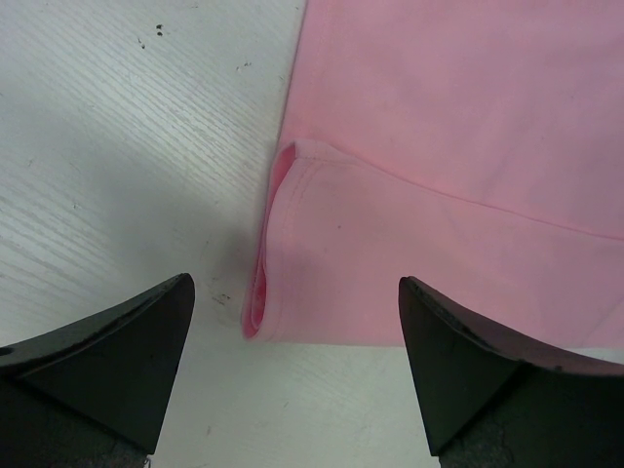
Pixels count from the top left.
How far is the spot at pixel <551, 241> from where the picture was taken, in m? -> Around 0.301 metres.
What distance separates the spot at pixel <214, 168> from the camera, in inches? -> The camera is 7.7 inches from the spot at pixel <214, 168>.
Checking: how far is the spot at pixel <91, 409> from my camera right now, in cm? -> Around 8.0 centimetres.
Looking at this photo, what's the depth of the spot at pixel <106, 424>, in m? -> 0.086 metres or so.
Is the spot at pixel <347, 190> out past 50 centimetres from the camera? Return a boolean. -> False
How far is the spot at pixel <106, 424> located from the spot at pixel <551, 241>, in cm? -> Approximately 32.3 centimetres.
